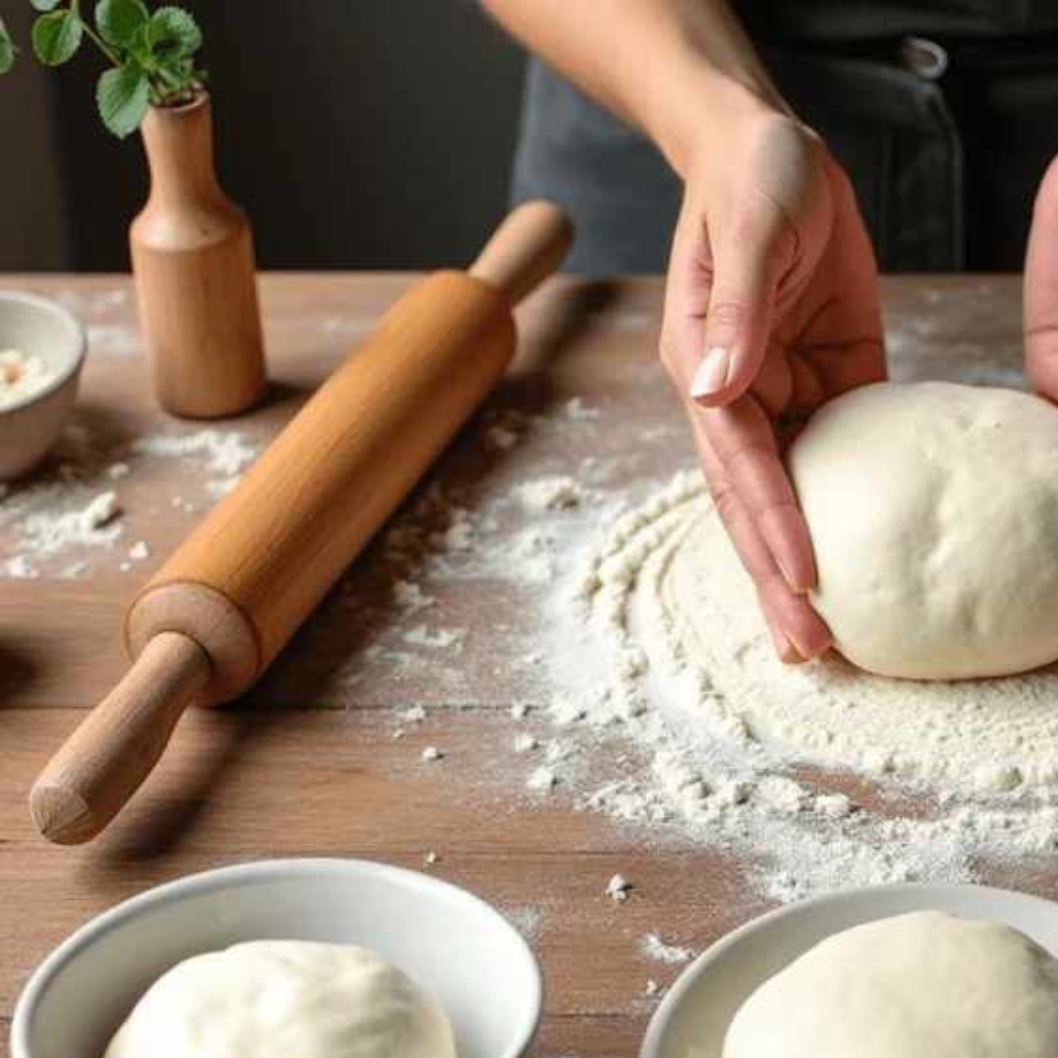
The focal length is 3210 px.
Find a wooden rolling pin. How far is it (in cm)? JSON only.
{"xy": [301, 519], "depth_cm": 141.5}
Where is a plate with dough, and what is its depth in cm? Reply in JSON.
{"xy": [983, 1030], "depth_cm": 108.6}
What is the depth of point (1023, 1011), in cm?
109.4
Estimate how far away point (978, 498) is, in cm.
137.4
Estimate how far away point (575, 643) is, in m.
1.42
